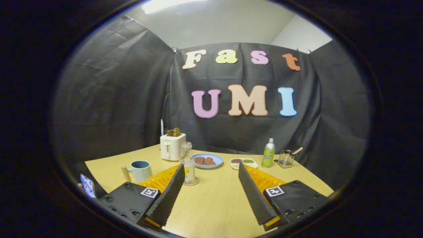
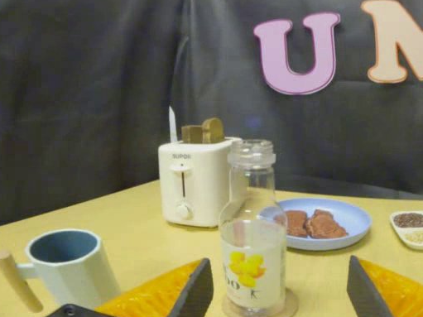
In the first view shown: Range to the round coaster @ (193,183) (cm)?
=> 37.6 centimeters
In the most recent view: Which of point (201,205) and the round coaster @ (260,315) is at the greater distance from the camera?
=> Point (201,205)
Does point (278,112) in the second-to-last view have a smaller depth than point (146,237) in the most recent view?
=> No
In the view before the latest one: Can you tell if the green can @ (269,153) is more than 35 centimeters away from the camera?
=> Yes
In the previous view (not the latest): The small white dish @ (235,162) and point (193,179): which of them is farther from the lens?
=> The small white dish @ (235,162)
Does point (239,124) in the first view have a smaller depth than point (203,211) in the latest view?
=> No
